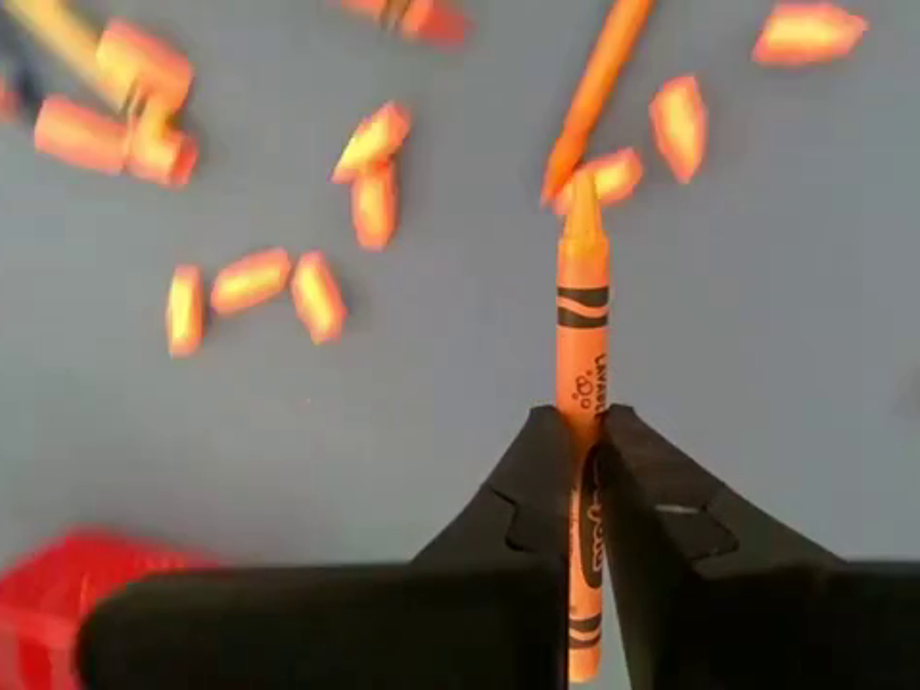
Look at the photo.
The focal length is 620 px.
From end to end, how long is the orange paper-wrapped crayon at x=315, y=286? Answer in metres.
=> 0.030
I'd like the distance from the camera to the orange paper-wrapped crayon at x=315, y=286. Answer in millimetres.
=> 218
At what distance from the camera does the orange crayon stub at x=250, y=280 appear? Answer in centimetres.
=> 21.7
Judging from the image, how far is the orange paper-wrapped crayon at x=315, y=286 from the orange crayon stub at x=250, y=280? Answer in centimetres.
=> 2.3
